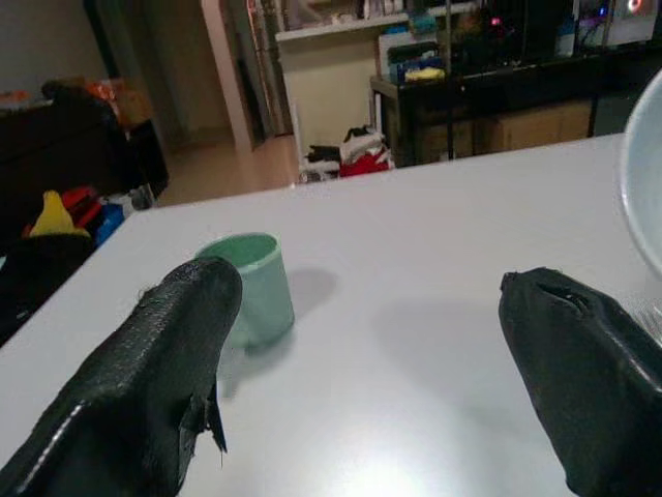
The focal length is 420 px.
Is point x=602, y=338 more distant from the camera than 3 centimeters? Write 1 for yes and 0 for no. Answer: 1
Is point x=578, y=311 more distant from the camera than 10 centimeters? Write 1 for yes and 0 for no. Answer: 0
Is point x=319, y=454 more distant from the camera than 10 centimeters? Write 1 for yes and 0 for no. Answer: 1
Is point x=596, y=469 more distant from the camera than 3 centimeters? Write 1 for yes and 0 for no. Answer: 1
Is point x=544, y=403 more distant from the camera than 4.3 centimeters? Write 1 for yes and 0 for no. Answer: 1
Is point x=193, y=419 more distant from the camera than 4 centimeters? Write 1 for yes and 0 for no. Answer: 1
